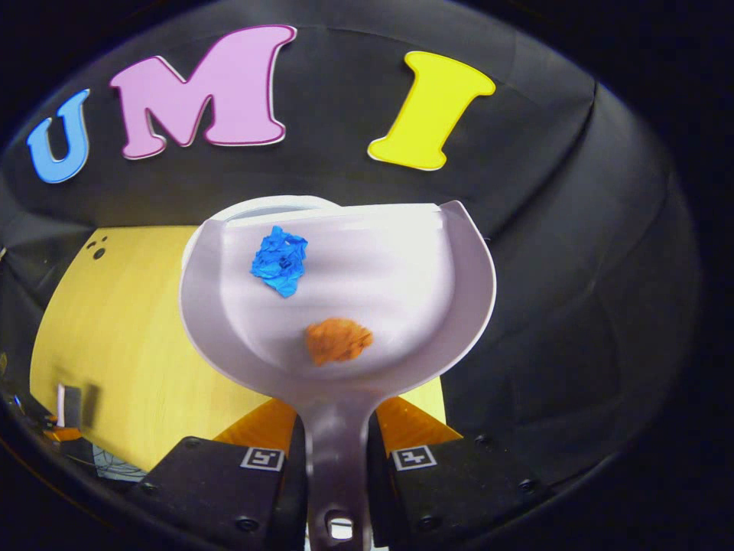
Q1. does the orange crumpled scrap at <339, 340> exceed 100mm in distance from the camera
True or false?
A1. True.

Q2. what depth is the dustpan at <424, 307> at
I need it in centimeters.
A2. About 16.5cm.

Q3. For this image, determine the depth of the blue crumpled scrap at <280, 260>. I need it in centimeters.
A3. About 16.8cm.

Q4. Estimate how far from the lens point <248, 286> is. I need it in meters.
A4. About 0.166m.

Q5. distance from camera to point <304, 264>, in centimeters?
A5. About 17.3cm.

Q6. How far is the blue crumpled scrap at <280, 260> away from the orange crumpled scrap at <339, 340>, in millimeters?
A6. About 77mm.

